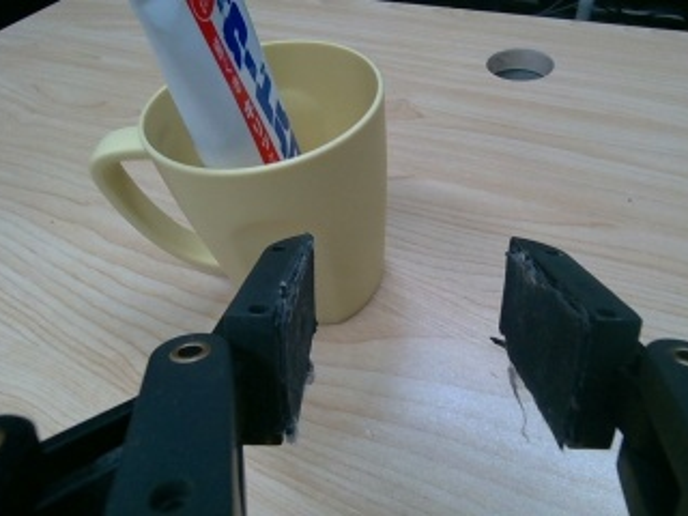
**Say the depth of the toothpaste tube near (x=222, y=74).
[A] 25.0 cm [B] 48.2 cm [C] 13.0 cm [D] 92.8 cm**
[C]

**Could you check if the yellow mug near (x=293, y=183) is closer to the camera than 9 cm?
[A] Yes [B] No**
[B]

**How much distance lies between the yellow mug near (x=293, y=183) and pixel (x=308, y=185), point to point, in centimetres?**
0.5 cm.

**Is pixel (x=564, y=267) or pixel (x=433, y=355) the nearer one?
[A] pixel (x=433, y=355) [B] pixel (x=564, y=267)**
[B]

**distance from camera to pixel (x=308, y=185)?
[A] 14.8 cm [B] 26.3 cm**
[A]

**Pixel (x=583, y=295) — depth?
[A] 4.5 cm [B] 7.6 cm [C] 12.9 cm**
[B]

